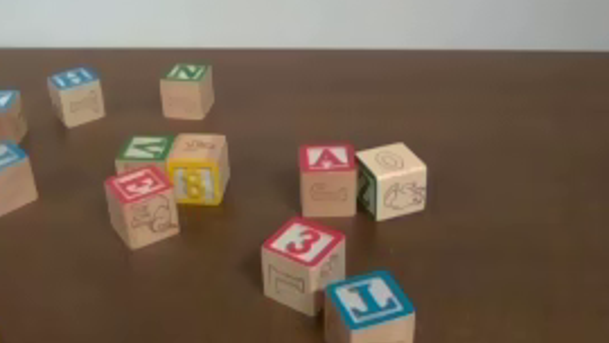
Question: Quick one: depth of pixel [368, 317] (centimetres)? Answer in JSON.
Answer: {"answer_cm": 30.7}

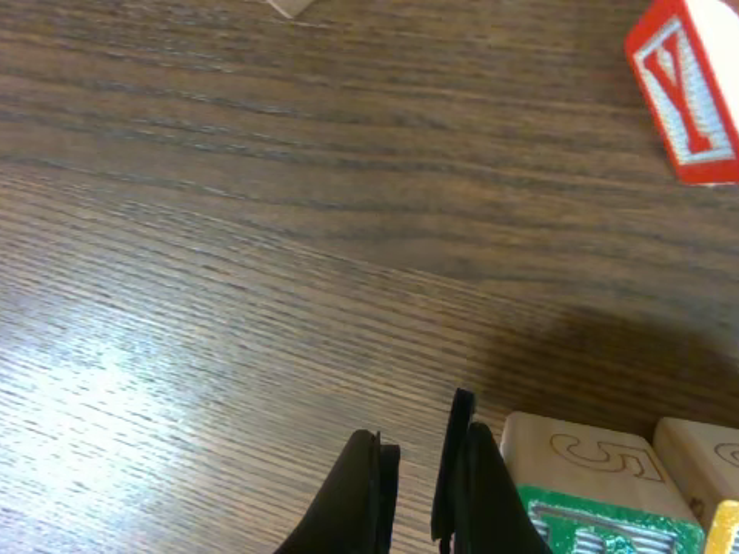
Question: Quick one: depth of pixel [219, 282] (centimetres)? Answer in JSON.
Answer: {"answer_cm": 12.3}

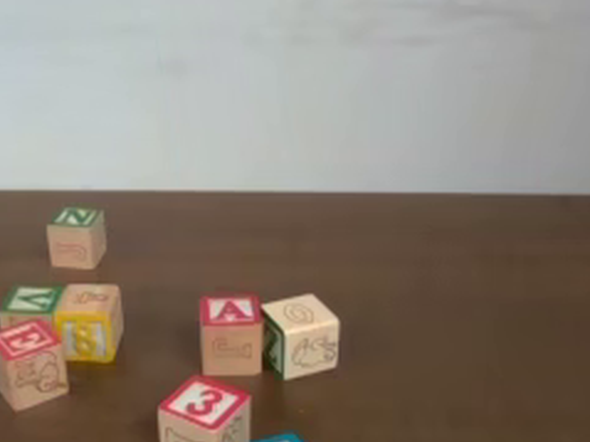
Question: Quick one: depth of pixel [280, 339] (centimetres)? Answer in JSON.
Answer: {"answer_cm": 40.4}

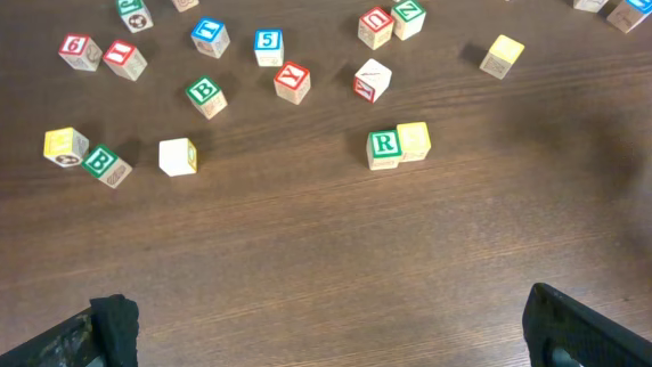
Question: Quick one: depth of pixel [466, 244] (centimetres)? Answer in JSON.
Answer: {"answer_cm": 37.4}

